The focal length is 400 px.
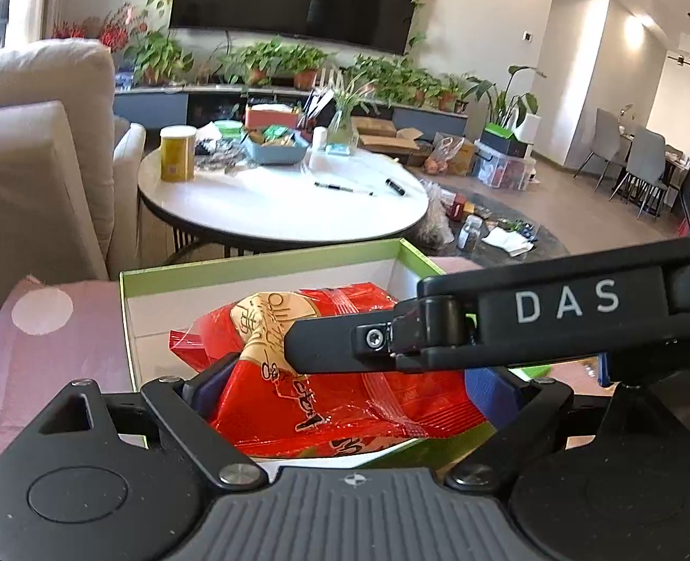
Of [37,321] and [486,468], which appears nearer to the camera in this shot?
[486,468]

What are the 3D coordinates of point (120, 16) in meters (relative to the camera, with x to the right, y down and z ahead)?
(-1.201, -1.376, 1.507)

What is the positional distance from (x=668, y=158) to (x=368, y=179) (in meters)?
4.078

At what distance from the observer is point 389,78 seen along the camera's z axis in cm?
234.7

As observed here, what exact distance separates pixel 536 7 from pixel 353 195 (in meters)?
3.103

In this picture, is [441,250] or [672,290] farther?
[441,250]

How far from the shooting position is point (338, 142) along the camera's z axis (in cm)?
118.4

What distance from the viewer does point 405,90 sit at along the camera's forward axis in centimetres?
241.4

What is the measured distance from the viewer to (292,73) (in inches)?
83.59

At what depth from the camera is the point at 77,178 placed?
0.392 m

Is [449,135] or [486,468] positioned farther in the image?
[449,135]

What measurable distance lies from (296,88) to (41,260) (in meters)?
2.104

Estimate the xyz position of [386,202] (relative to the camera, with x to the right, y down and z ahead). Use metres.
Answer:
(0.095, -0.180, 0.907)

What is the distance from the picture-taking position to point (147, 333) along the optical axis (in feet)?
0.941

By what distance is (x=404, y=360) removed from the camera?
3.28 inches

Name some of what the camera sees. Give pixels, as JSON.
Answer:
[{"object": "red snack bag", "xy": [334, 388]}]

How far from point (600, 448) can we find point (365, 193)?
2.938 feet

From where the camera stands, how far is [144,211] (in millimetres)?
816
